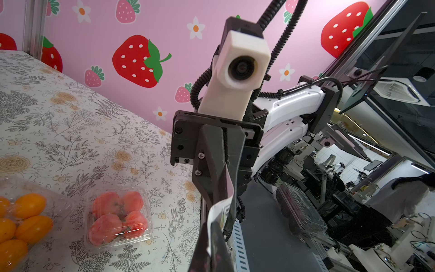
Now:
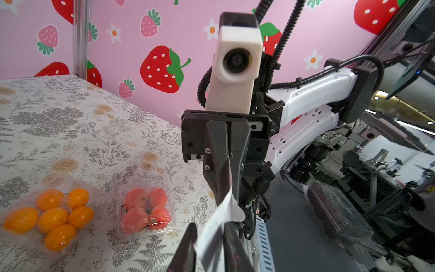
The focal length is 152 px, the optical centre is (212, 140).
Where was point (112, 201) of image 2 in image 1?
[76, 207]
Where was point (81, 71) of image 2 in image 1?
[35, 49]
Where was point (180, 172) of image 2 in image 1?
[157, 173]
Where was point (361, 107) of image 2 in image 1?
[325, 120]
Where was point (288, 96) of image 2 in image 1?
[270, 106]
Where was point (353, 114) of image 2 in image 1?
[319, 126]
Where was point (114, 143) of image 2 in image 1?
[79, 139]
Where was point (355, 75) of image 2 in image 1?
[323, 93]
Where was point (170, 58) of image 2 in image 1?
[148, 50]
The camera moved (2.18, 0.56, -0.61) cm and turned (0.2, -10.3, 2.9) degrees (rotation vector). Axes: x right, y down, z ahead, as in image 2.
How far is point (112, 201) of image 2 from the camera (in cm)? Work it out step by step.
In image 1: (76, 207)
Lens distortion: small, but non-square pixels can throw off triangulation
Depth by eye ~ 30.2 cm
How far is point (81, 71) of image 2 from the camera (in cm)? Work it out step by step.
In image 1: (35, 49)
Lens distortion: small, but non-square pixels can throw off triangulation
Depth by eye ~ 66.0 cm
